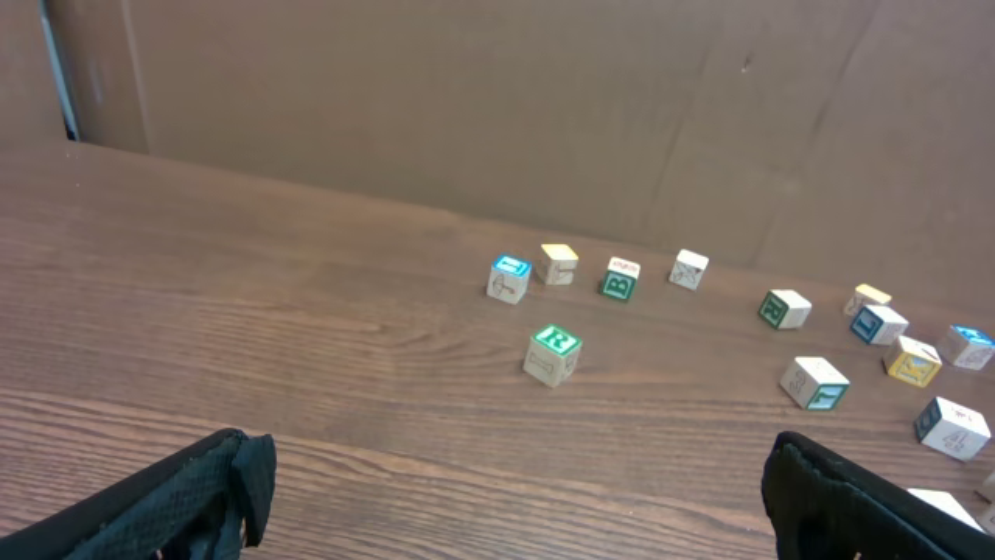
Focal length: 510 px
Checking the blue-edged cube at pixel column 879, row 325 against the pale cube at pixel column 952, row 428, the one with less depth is the pale cube.
